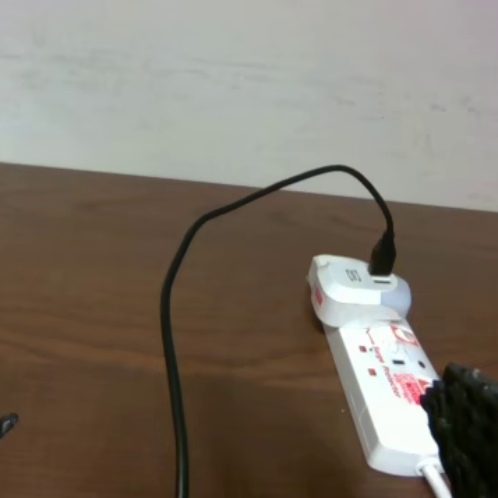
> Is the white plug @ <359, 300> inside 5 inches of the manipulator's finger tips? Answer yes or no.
No
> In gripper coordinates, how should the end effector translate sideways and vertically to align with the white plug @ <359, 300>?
4.8 inches to the right; 4.1 inches down
